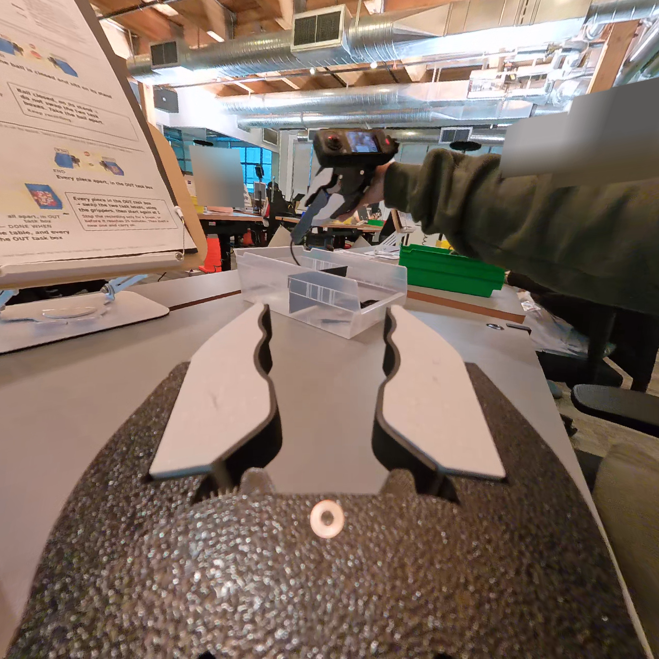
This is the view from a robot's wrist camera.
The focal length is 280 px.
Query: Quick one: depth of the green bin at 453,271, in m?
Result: 0.773 m
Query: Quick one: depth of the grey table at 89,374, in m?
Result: 0.300 m
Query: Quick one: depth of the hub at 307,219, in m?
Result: 0.533 m
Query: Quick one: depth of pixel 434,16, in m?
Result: 2.722 m
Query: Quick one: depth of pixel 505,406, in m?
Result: 0.075 m
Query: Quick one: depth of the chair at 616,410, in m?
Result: 0.373 m
